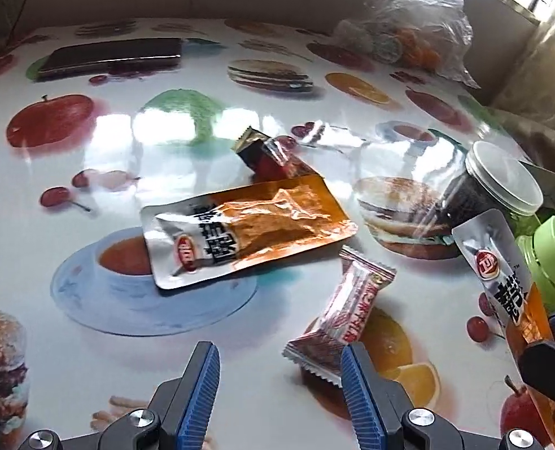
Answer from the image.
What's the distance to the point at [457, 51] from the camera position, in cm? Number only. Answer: 42.8
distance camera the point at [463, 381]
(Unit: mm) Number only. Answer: 163
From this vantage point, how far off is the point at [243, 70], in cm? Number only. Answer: 34.8
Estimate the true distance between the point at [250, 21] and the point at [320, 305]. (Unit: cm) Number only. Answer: 48.7
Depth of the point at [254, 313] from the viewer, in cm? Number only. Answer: 16.7
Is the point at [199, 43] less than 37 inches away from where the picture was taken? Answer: Yes.
